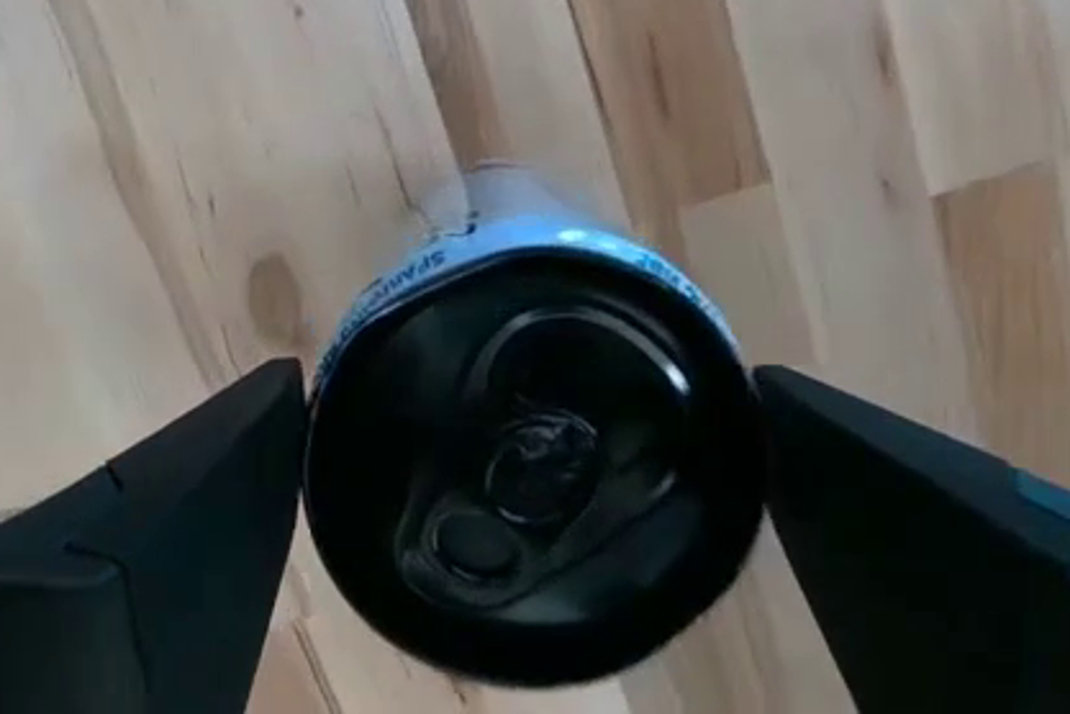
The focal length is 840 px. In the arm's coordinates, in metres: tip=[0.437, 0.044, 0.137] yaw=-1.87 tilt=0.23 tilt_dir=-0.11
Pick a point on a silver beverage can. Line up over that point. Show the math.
Silver beverage can: at (532, 443)
Going straight down, the gripper lands at: (552, 393)
Offset right in the image ≈ -0.003 m
Offset up in the image ≈ -0.001 m
Image right, in the arm's axes = (cos(yaw), sin(yaw)) = (cos(-1.87), sin(-1.87)) = (-0.295, -0.956)
Image up, in the arm's axes = (-sin(yaw), cos(yaw)) = (0.956, -0.295)
Move = offset right × image right + offset up × image up = -0.003 × (-0.295, -0.956) + (-0.001) × (0.956, -0.295) = (0.000, 0.003) m
New position = tip + move = (0.437, 0.044) + (0.000, 0.003) = (0.437, 0.047) m
Length of the move = √(0.000² + 0.003²) = 0.003 m
Already lined up (within 0.02 m)? 0.003 < 0.02, so yes
